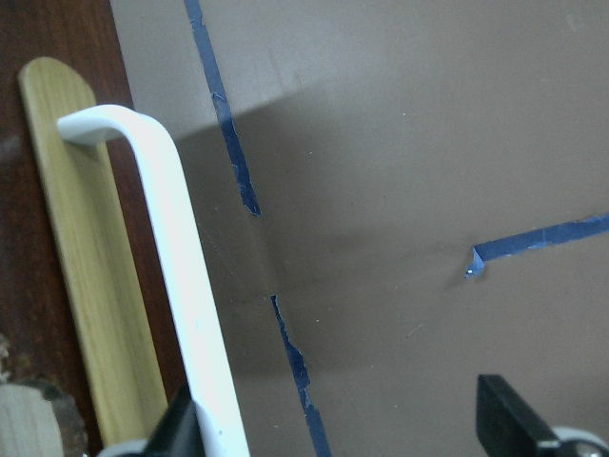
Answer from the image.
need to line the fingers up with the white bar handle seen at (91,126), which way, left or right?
left

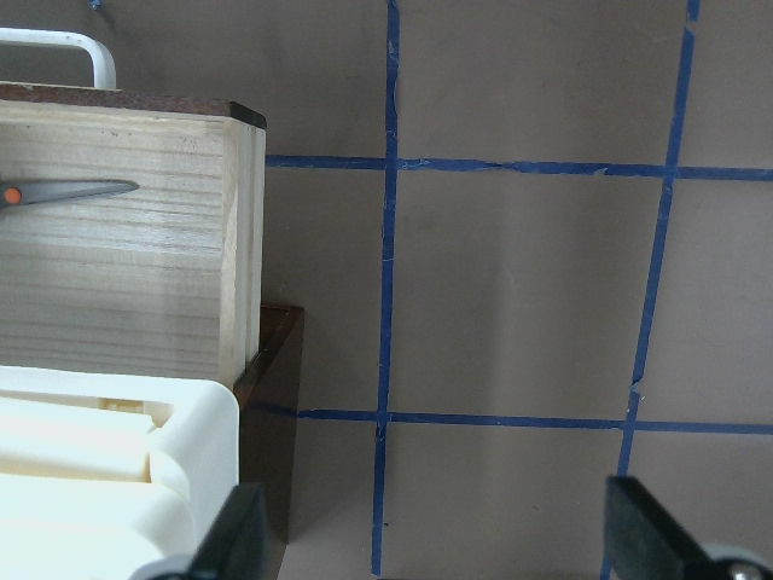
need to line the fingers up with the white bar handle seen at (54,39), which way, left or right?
left

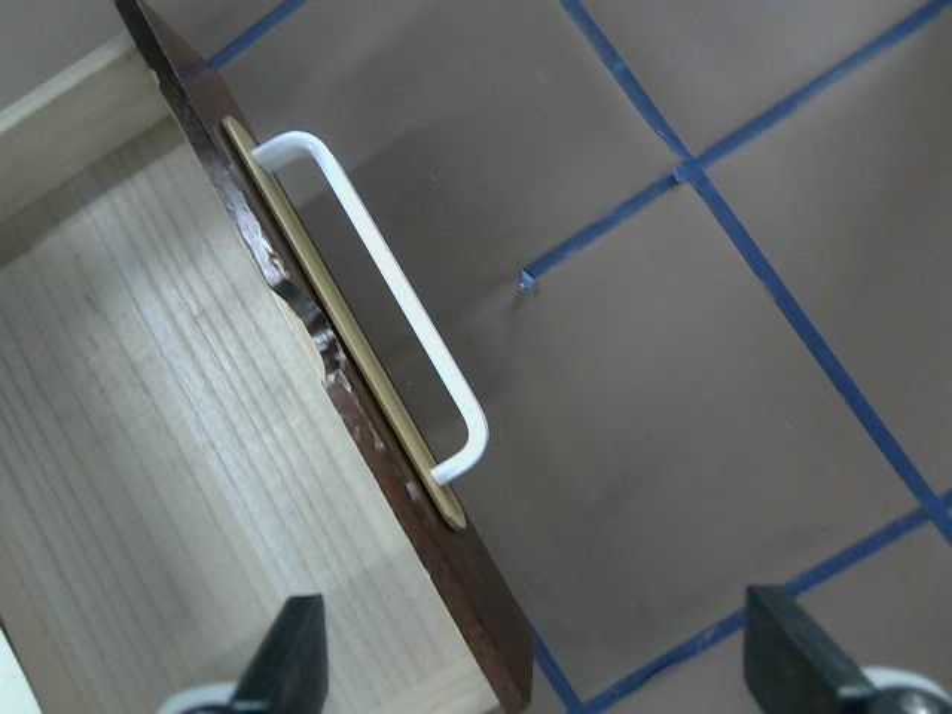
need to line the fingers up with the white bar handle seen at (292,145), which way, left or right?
left

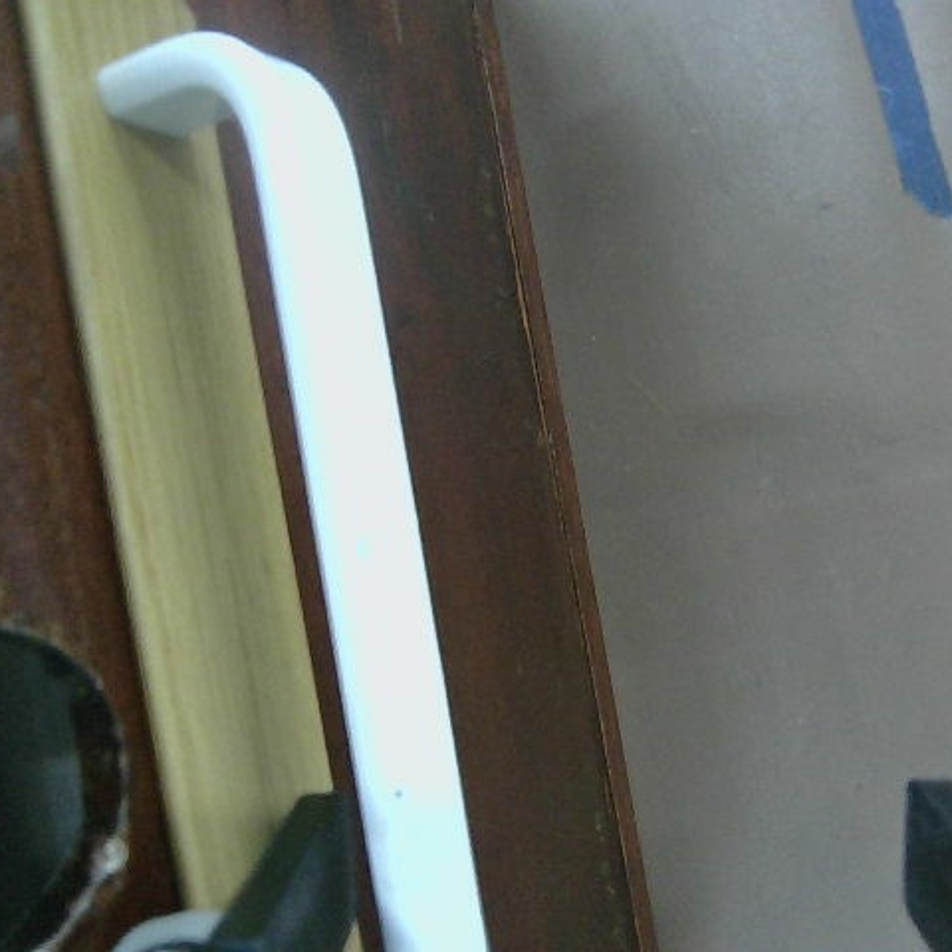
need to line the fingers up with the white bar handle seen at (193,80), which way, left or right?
left

